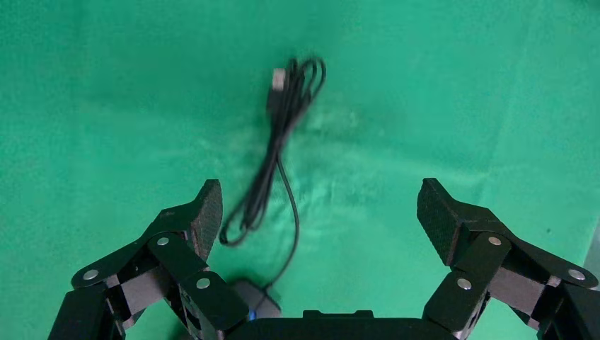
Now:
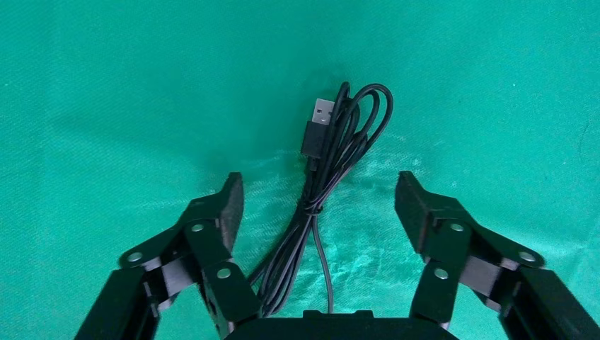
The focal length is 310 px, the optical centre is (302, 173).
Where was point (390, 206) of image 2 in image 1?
[336, 149]
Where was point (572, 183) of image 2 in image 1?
[468, 127]
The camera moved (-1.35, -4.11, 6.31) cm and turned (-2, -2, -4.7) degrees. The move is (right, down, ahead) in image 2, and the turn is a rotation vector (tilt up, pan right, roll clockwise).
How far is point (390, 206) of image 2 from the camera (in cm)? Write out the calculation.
Same point in image 1: (336, 149)
Lens distortion: small
Without the rotation = (336, 149) rotated by (2, 2, 4.7) degrees = (349, 141)
Disparity in y = 141 − 206 = -65 px
Pixels from centre = 141 − 173 = -32 px
Depth = (focal length × move down − pixels from centre × move ahead) / disparity = (310 × (-4.11) − (-32) × 6.31) / (-65) = (-1274.1 − (-201.92)) / (-65) = -1072.18 / (-65) = 16.5 cm
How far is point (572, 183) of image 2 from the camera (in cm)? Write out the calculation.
Same point in image 1: (468, 127)
Lens distortion: small
Without the rotation = (468, 127) rotated by (2, 2, 4.7) degrees = (487, 129)
Disparity in x = 487 − 572 = -85 px
Pixels from centre = 487 − 302 = 185 px
Depth = (focal length × move right − pixels from centre × move ahead) / disparity = (310 × (-1.35) − 185 × 6.31) / (-85) = (-418.5 − 1167.35) / (-85) = -1585.85 / (-85) = 18.7 cm
